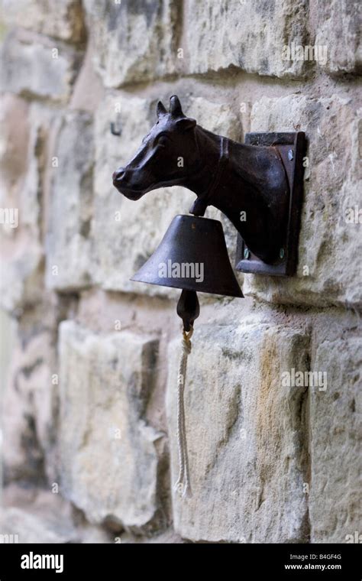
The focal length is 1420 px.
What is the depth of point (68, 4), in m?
1.720
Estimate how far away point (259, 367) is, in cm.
136.9
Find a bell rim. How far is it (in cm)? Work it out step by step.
Location: (190, 287)
Opposite edges: (130, 280), (244, 296)
Size in the image = sqrt((244 - 130)^2 + (296 - 280)^2) = 115 px
Real size: about 10.3 cm
Distance from the camera = focal length * real size / size in the image = 1420 * 10.3 / 115 = 127.2 cm
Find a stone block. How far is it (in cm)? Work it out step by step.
Location: (242, 434)
Opposite edges: (242, 321), (242, 541)
Size in the image = 541 - 321 = 220 px
Real size: about 21.6 cm
Distance from the camera = focal length * real size / size in the image = 1420 * 21.6 / 220 = 139.4 cm
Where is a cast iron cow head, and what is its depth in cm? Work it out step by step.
Location: (161, 154)
Opposite edges: (128, 198), (189, 118)
Size in the image = sqrt((189 - 128)^2 + (198 - 118)^2) = 101 px
Real size: about 9.0 cm
Distance from the camera = focal length * real size / size in the image = 1420 * 9.0 / 101 = 126.5 cm
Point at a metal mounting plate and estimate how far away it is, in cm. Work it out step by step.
Location: (296, 191)
Opposite edges: (272, 275), (289, 133)
Size in the image = sqrt((289 - 272)^2 + (275 - 133)^2) = 143 px
Real size: about 13.4 cm
Distance from the camera = focal length * real size / size in the image = 1420 * 13.4 / 143 = 133.1 cm
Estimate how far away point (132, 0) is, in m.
1.563
